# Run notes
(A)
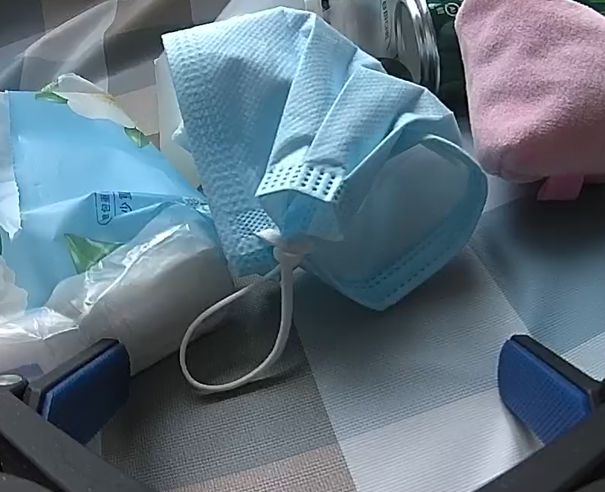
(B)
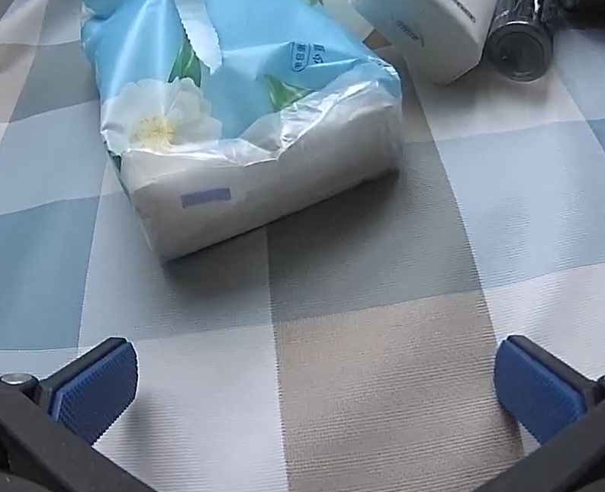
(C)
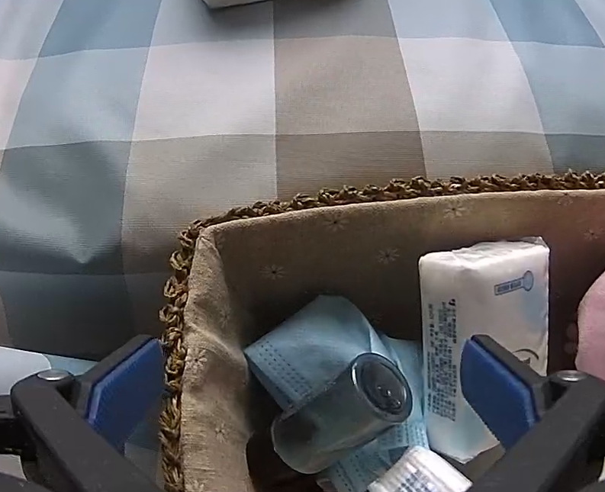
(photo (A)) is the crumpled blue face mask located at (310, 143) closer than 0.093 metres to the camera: nope
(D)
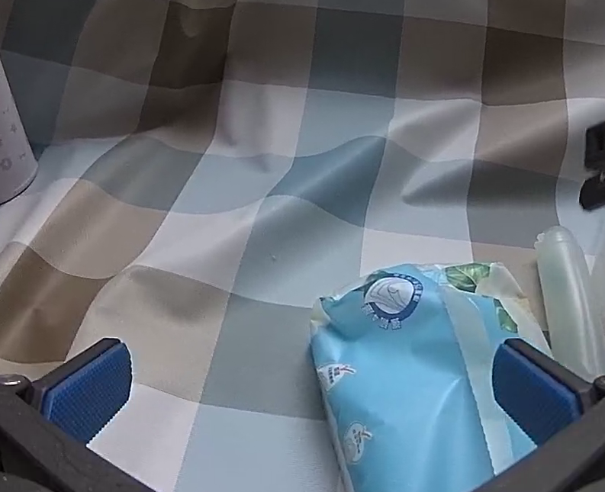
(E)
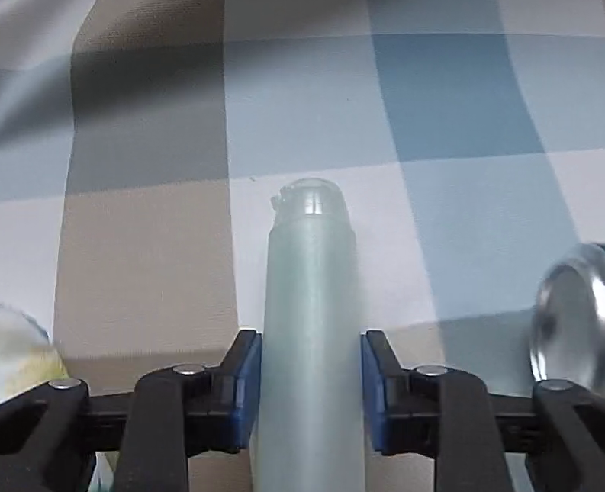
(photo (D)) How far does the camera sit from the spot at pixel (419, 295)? By my estimate, the spot at pixel (419, 295) is 0.213 metres from the camera.
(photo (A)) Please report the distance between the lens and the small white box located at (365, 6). From where the picture was taken, the small white box located at (365, 6) is about 0.240 metres away.
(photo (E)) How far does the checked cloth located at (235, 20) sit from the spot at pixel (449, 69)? Measured point to point, the spot at pixel (449, 69) and the checked cloth located at (235, 20) are 0.089 metres apart.
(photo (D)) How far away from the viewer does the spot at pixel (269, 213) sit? In camera coordinates, the spot at pixel (269, 213) has a depth of 0.297 metres.
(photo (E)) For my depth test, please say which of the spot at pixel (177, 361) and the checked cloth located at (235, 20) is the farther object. Between the spot at pixel (177, 361) and the checked cloth located at (235, 20), the greater distance from the camera belongs to the checked cloth located at (235, 20).
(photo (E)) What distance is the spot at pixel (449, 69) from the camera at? The camera is separated from the spot at pixel (449, 69) by 0.222 metres.
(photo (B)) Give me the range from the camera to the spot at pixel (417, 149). The spot at pixel (417, 149) lies at roughly 0.193 metres from the camera.
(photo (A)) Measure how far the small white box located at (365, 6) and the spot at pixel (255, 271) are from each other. The straight-line distance between the small white box located at (365, 6) and the spot at pixel (255, 271) is 0.152 metres.
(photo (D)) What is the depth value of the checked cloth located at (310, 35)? The checked cloth located at (310, 35) lies at roughly 0.384 metres from the camera.
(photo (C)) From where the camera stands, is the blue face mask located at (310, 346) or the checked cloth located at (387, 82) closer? Weighing the blue face mask located at (310, 346) against the checked cloth located at (387, 82) for camera distance, the nearer is the blue face mask.
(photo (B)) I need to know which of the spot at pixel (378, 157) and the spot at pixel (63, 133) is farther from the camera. In terms of distance to the camera, between the spot at pixel (378, 157) and the spot at pixel (63, 133) the larger belongs to the spot at pixel (63, 133).
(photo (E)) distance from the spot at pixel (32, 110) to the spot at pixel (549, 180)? Measured point to point, the spot at pixel (32, 110) and the spot at pixel (549, 180) are 0.203 metres apart.
